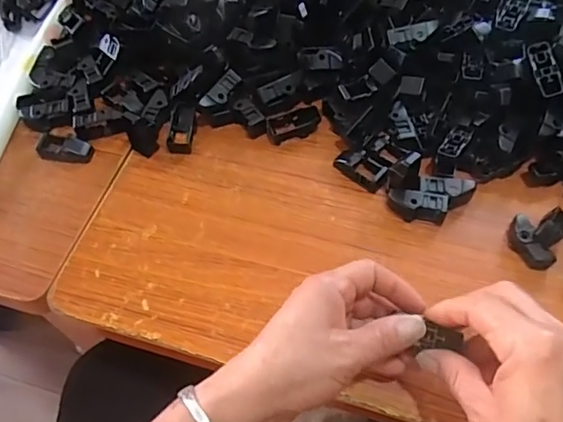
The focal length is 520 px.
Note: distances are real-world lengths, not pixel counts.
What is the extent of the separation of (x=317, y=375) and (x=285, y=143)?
0.846 feet

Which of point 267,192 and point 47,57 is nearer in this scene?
point 267,192

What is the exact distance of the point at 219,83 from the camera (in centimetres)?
50.0

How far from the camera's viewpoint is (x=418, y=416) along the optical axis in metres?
0.370

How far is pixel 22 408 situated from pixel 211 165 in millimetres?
822

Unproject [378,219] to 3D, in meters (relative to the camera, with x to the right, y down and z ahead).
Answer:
(0.084, 0.008, 0.457)

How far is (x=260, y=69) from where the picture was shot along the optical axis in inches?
20.34

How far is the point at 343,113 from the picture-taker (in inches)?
19.61

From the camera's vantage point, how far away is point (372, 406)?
37.5 centimetres

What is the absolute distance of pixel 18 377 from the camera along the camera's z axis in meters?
1.030

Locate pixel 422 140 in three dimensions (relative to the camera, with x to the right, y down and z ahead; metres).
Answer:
(0.130, -0.066, 0.482)

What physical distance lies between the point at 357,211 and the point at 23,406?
900 mm

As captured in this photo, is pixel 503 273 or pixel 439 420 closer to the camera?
pixel 439 420

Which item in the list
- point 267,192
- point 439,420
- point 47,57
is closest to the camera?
point 439,420

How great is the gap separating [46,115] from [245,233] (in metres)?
0.241

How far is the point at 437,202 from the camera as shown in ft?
1.441

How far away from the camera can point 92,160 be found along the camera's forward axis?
50.4 cm

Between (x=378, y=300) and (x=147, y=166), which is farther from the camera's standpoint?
(x=147, y=166)

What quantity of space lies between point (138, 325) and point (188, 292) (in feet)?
0.152

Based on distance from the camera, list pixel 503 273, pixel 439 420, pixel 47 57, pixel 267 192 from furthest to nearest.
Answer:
pixel 47 57
pixel 267 192
pixel 503 273
pixel 439 420

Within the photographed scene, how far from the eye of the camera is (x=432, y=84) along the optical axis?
50.3 cm

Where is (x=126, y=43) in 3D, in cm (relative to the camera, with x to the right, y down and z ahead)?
(-15.9, -17.2, 53.3)

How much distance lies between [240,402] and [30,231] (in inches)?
11.18
